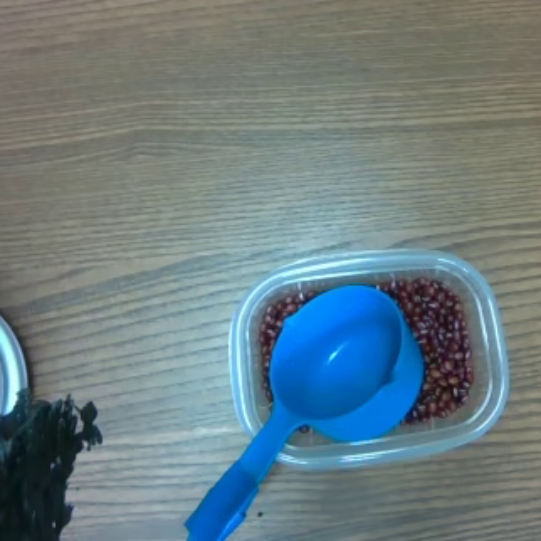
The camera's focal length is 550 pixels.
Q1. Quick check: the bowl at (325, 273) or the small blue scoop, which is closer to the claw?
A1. the small blue scoop

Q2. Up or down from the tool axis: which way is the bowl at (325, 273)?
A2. down

